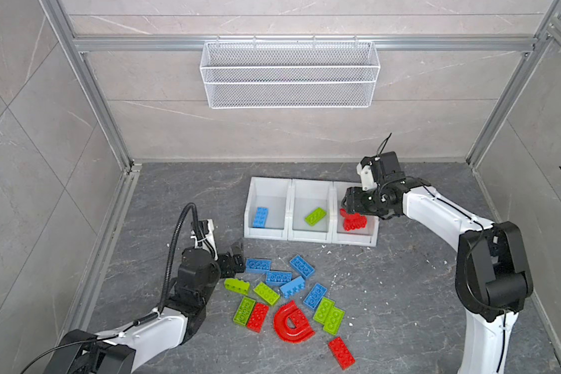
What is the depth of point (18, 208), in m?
0.767
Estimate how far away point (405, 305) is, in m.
0.912
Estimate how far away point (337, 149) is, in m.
1.223
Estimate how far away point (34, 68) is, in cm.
82.0
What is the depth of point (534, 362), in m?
0.831
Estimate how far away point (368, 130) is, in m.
1.178
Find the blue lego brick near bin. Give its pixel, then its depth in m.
(260, 217), 1.066 m
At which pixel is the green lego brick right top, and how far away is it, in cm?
(314, 217), 107.7 cm
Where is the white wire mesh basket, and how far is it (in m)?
(232, 80), 0.956 m
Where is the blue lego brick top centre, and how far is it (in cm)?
(305, 268), 95.9 cm
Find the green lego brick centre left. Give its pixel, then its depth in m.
(263, 290), 0.921 m
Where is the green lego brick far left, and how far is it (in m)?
(230, 283), 0.923 m
